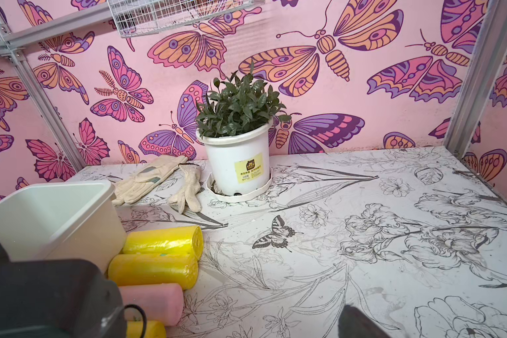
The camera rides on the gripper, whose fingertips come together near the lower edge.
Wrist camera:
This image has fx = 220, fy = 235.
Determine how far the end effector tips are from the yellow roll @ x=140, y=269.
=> approx. 0.284 metres
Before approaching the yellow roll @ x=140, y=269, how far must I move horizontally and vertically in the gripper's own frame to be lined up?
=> 0.142 metres to the left, 0.155 metres down
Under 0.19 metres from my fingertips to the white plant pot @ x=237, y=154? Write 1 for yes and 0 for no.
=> 0
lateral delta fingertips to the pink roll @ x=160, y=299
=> 0.097 metres to the left
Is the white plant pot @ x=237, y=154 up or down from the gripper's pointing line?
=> down
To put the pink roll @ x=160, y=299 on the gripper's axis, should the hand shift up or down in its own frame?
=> down
